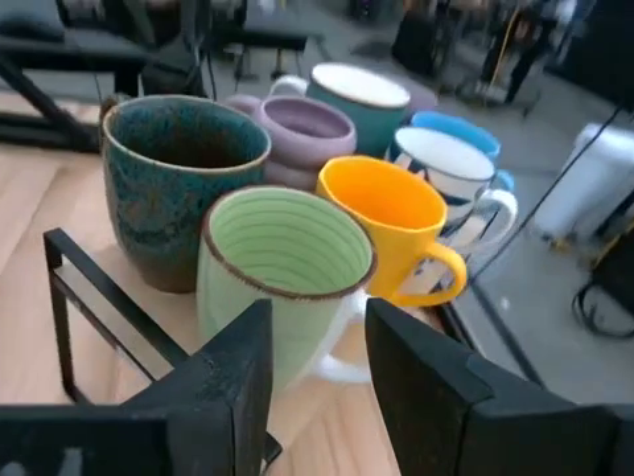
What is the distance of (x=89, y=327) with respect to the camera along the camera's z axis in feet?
1.36

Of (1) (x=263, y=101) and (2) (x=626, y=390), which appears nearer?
(1) (x=263, y=101)

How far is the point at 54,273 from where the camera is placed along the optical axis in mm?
275

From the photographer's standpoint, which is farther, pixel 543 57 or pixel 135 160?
pixel 543 57

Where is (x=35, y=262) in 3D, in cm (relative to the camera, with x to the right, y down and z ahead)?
(-31.9, 2.8, 45.6)

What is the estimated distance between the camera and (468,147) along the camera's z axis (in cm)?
36.9

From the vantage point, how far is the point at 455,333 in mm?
528

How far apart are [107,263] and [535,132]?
4.27 metres

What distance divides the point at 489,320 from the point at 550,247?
928mm

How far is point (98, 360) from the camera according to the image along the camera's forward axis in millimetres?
390

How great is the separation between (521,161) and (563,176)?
804 mm

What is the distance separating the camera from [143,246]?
9.86 inches

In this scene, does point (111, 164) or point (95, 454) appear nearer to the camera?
point (95, 454)

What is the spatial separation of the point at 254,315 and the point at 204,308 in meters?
0.13

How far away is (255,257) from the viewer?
0.784 feet

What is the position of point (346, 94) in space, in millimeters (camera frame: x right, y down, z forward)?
(24, -121, 364)

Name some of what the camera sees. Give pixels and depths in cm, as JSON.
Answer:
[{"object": "green mug", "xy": [287, 258], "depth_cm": 24.1}]

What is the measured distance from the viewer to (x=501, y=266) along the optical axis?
2.24 m
